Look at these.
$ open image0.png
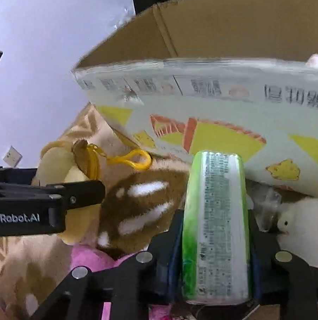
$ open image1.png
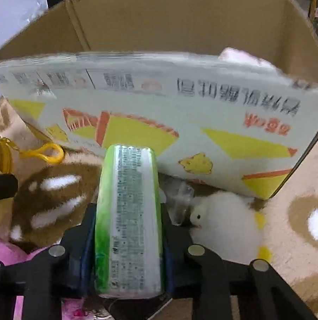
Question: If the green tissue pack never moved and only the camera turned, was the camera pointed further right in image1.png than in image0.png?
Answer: yes

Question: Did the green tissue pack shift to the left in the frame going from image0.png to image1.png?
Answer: yes

